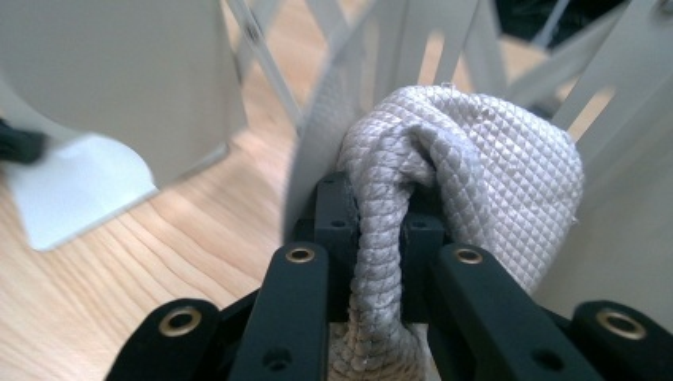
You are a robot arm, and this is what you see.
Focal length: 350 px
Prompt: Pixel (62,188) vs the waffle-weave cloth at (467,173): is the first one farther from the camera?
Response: Yes

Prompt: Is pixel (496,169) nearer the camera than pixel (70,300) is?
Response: Yes

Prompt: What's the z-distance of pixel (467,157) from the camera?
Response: 8.4 cm

